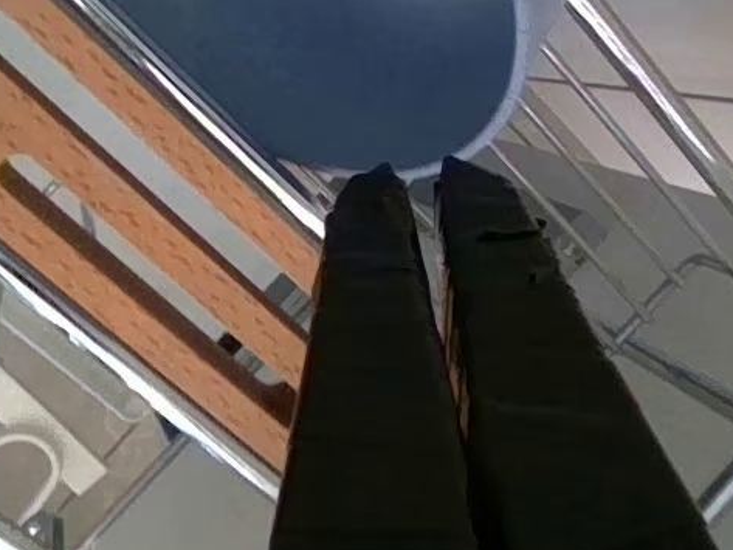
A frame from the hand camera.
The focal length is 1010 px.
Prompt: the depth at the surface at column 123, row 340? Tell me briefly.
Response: The surface at column 123, row 340 sits 0.220 metres from the camera.

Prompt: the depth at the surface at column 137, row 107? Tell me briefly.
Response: The surface at column 137, row 107 sits 0.216 metres from the camera.

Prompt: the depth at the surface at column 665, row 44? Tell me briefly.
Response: The surface at column 665, row 44 sits 0.481 metres from the camera.

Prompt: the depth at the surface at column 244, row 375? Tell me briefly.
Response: The surface at column 244, row 375 sits 0.232 metres from the camera.

